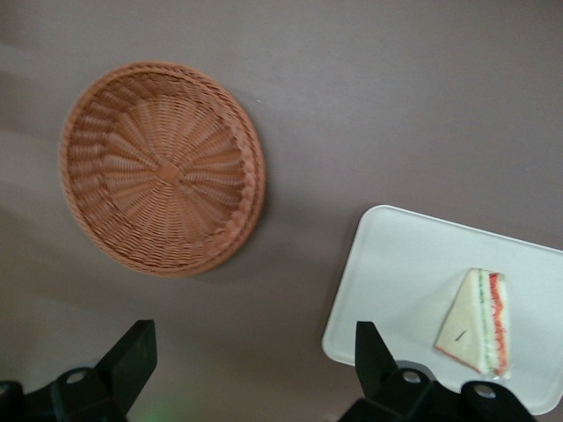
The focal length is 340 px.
**Question:** Guess how far the reddish-brown wicker basket at (164, 167) is from the lens. Give it in cm. Digits only.
**Answer:** 50.0

**Question:** Give a pixel on a cream tray, and its distance along the optical axis in cm.
**Answer:** (397, 273), 51.2 cm

**Question:** Point to a sandwich.
**Answer:** (478, 322)

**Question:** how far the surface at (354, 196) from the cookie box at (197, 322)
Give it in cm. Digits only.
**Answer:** Not in this picture.

